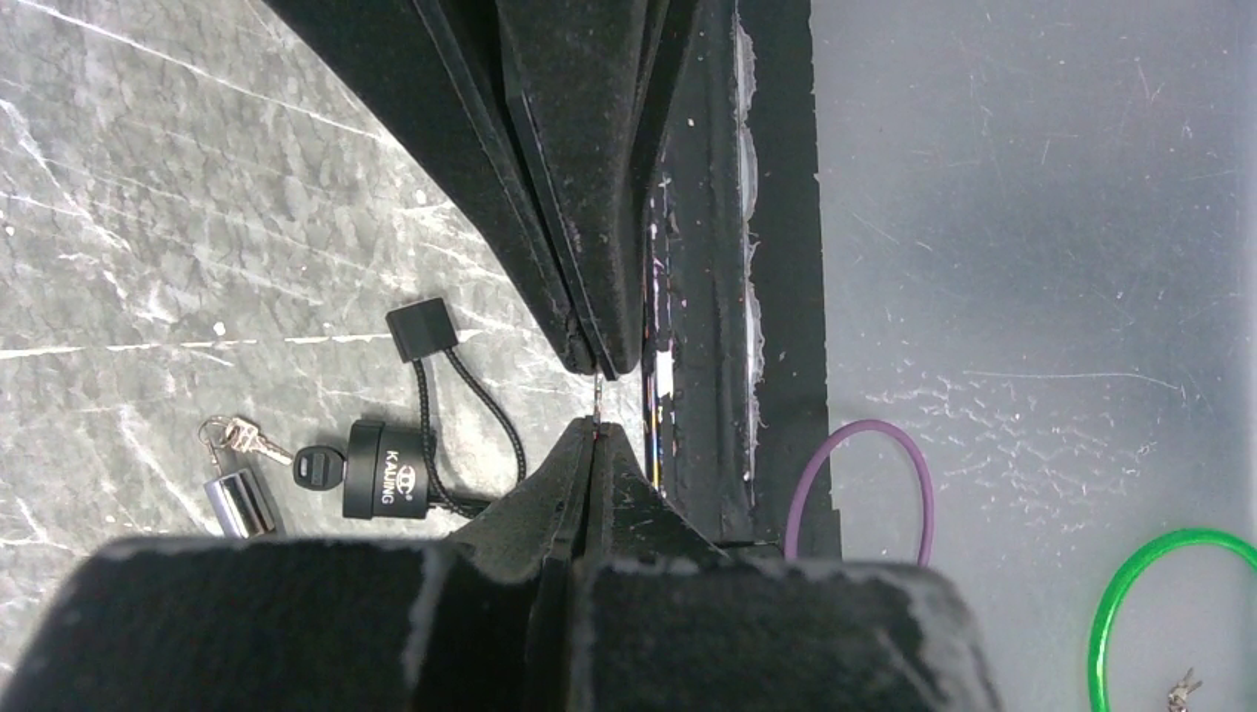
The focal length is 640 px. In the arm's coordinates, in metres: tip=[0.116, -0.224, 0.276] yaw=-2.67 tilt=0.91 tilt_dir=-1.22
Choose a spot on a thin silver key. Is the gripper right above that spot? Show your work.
Thin silver key: pixel (242, 433)
Spot straight below the gripper: (558, 391)
Error right in the image ≈ -0.189 m
Error up in the image ≈ -0.026 m
Image right, in the arm's axes = (cos(yaw), sin(yaw)) = (cos(-2.67), sin(-2.67)) = (-0.891, -0.454)
Image up, in the arm's axes = (-sin(yaw), cos(yaw)) = (0.454, -0.891)
Move = error right × image right + error up × image up = -0.189 × (-0.891, -0.454) + (-0.026) × (0.454, -0.891) = (0.157, 0.109) m
Goal = tip + move = (0.116, -0.224) + (0.157, 0.109) = (0.273, -0.115) m
Length of the move = √(0.157² + 0.109²) = 0.191 m
Lined up (within 0.02 m)? 0.191 ≥ 0.02, so no
